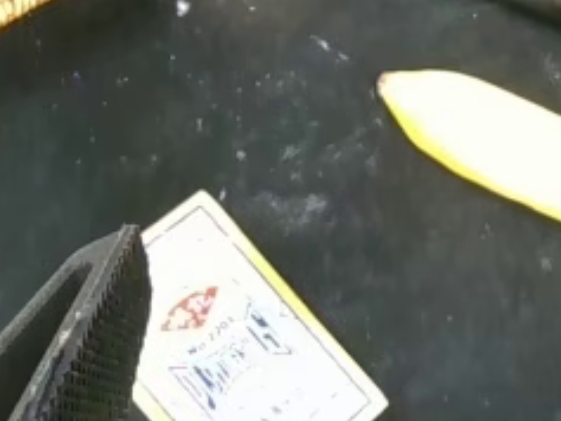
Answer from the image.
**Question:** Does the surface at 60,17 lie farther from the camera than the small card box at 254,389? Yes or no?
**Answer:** Yes.

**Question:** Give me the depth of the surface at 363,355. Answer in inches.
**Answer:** 10.4 inches.

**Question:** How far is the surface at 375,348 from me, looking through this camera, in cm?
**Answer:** 26.7 centimeters.

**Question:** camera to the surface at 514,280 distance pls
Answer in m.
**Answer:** 0.281 meters.

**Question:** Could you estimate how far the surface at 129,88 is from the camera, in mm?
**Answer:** 293 millimeters.

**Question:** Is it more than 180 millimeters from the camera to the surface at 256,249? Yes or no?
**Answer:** Yes.

